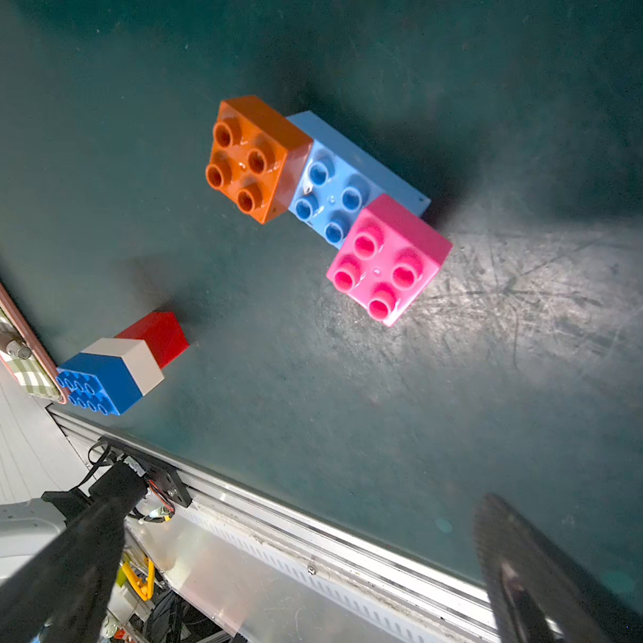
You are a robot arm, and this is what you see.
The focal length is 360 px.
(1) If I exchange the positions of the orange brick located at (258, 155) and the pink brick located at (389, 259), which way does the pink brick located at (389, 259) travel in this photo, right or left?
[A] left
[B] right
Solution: [A] left
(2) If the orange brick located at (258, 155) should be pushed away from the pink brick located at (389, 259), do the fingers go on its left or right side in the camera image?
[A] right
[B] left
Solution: [A] right
